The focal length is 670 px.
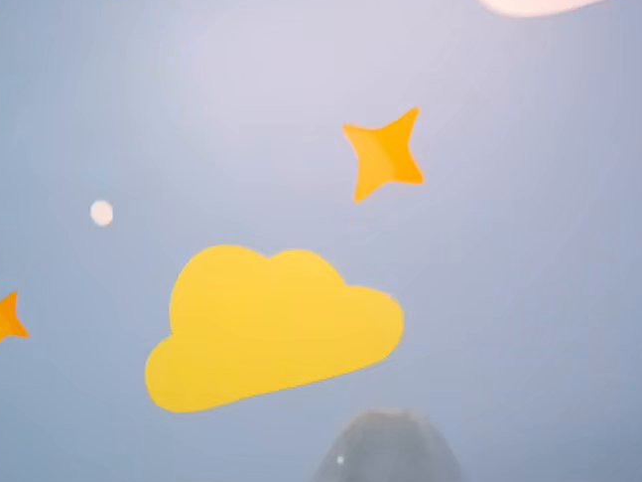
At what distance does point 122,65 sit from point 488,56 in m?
0.290

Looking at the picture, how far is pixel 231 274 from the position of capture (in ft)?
1.872

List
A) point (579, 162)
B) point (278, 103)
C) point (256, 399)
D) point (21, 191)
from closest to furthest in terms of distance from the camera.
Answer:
point (579, 162), point (278, 103), point (256, 399), point (21, 191)

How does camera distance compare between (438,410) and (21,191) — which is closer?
(438,410)

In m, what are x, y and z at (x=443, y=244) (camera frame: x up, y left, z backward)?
(-0.004, -0.095, -0.511)

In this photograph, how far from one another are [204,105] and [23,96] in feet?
0.550

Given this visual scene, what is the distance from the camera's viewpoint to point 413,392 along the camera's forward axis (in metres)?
0.539

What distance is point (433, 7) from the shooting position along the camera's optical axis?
19.13 inches

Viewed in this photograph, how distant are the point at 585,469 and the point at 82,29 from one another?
1.715ft

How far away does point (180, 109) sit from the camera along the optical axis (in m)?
0.561

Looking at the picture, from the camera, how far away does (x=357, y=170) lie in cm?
52.3

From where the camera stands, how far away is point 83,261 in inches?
24.14

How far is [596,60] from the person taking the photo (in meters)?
0.456

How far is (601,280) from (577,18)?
0.554ft

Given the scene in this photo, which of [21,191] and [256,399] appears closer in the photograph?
[256,399]

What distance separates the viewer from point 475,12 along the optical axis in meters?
0.477

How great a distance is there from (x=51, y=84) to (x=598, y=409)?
51.0cm

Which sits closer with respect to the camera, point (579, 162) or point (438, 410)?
point (579, 162)

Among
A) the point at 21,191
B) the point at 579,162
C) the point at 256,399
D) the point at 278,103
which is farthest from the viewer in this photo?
the point at 21,191

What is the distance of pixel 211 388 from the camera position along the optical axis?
59.5 centimetres

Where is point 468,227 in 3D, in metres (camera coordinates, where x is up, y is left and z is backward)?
(0.008, -0.113, -0.502)

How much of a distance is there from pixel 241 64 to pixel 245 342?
21.0cm

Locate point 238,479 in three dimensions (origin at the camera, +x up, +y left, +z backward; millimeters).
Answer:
(-207, 74, -602)
